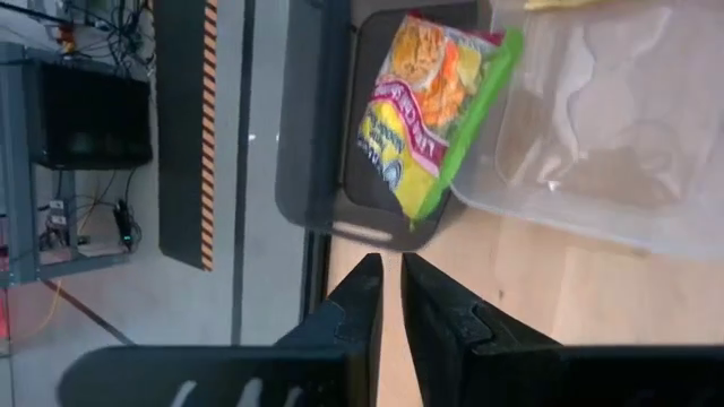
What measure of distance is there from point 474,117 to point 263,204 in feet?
4.943

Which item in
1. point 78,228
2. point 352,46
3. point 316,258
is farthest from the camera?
point 78,228

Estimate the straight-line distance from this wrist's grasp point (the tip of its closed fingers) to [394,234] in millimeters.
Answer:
137

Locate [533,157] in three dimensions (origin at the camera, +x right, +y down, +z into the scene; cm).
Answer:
(11.9, -3.5, 25.9)

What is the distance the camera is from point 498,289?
0.279 meters

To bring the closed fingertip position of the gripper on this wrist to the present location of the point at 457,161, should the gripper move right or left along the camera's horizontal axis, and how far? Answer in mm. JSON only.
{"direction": "right", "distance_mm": 39}

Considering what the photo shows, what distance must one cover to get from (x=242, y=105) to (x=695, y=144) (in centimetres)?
164.3

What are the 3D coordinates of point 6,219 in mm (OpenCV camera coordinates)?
(-1810, 66, 1829)

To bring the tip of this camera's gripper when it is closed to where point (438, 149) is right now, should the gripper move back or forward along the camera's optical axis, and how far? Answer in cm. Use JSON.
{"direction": "forward", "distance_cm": 8.8}

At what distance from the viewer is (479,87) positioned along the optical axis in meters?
0.182

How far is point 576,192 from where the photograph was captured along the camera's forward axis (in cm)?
24.6

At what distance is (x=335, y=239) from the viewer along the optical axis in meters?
0.358

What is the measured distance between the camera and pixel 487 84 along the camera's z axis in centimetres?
18.2

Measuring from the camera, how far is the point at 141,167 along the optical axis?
83.56 inches

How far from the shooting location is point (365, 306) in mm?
70

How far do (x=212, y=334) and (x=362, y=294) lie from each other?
211.8cm

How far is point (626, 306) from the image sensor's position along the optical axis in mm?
235

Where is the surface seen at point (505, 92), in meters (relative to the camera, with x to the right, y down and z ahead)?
(0.102, -0.083, 0.265)

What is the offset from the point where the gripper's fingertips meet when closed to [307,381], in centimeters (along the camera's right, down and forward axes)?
(-1.6, -0.2, -7.4)

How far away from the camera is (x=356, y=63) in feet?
1.070

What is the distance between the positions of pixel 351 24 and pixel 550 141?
0.193m

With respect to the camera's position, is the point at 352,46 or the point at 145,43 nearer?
the point at 352,46

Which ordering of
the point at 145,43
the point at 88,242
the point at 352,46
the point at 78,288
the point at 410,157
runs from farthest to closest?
the point at 78,288, the point at 88,242, the point at 145,43, the point at 352,46, the point at 410,157

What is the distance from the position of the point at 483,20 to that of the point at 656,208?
17.0 cm

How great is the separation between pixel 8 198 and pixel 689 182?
249.9cm

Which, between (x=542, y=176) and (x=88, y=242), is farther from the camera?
(x=88, y=242)

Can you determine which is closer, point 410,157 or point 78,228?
point 410,157
